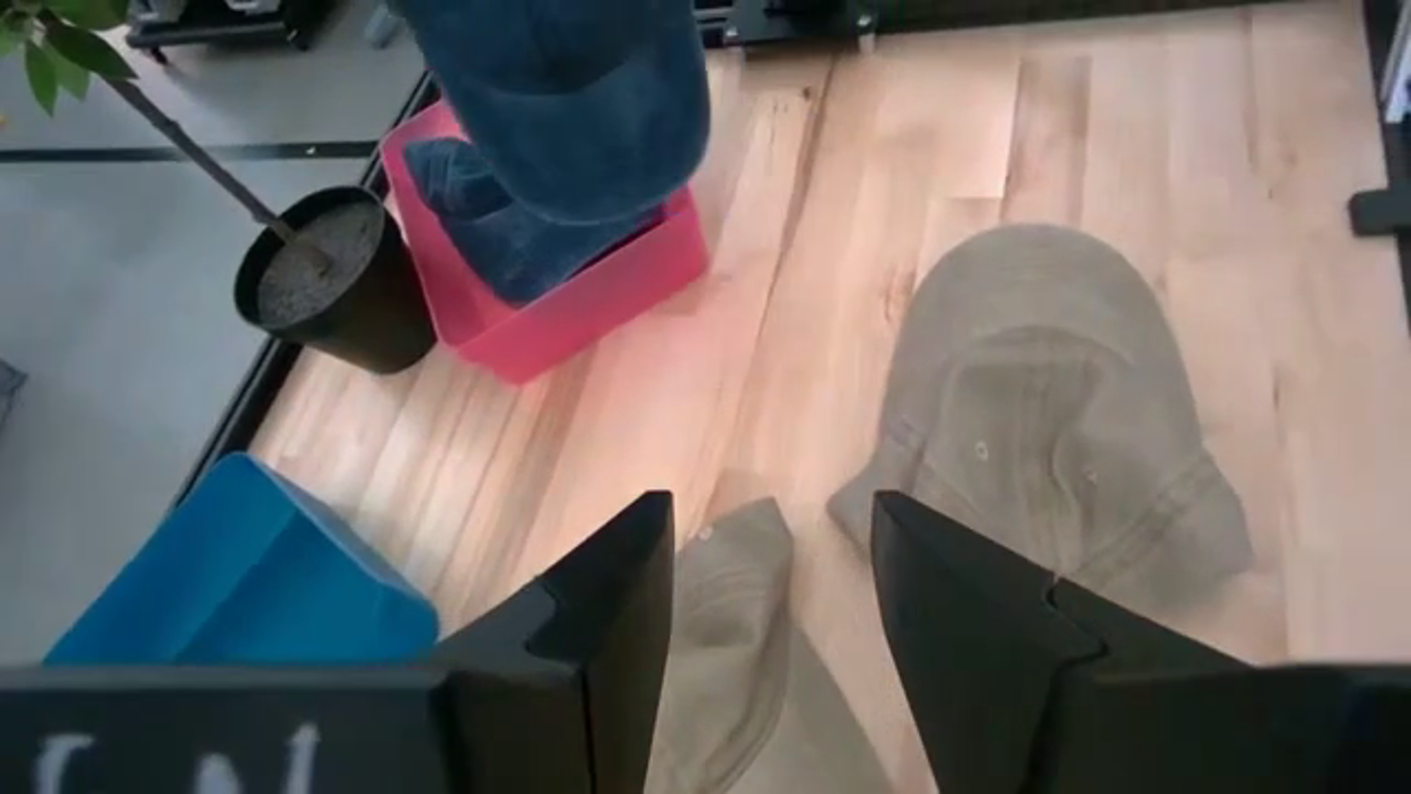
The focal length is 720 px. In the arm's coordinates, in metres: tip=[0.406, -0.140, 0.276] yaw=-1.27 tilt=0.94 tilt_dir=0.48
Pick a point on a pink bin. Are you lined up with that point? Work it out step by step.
Pink bin: pixel (561, 298)
Where the gripper would land if lowered vertically: (874, 750)
Gap right in the picture ≈ -0.160 m
Gap up in the picture ≈ 0.256 m
Picture right, in the arm's axes = (cos(yaw), sin(yaw)) = (cos(-1.27), sin(-1.27)) = (0.296, -0.955)
Picture up, in the arm's axes = (-sin(yaw), cos(yaw)) = (0.955, 0.296)
Move = gap right × picture right + gap up × picture up = -0.160 × (0.296, -0.955) + 0.256 × (0.955, 0.296) = (0.197, 0.229) m
New position = tip + move = (0.406, -0.140) + (0.197, 0.229) = (0.603, 0.089) m
Distance to move = √(0.197² + 0.229²) = 0.302 m
Lined up (within 0.02 m)? 0.302 ≥ 0.02, so no
